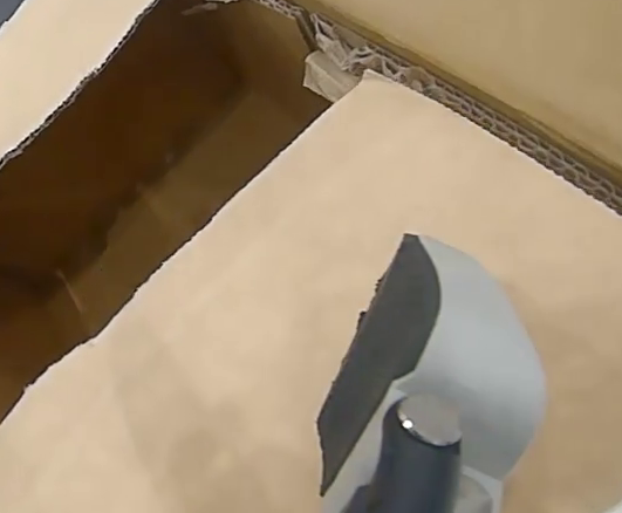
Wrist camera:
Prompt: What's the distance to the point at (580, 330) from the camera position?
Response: 0.138 meters.

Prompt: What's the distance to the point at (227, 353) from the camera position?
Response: 0.167 meters.

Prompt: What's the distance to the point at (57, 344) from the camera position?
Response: 0.354 meters.

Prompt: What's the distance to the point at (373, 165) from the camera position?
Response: 0.170 meters.

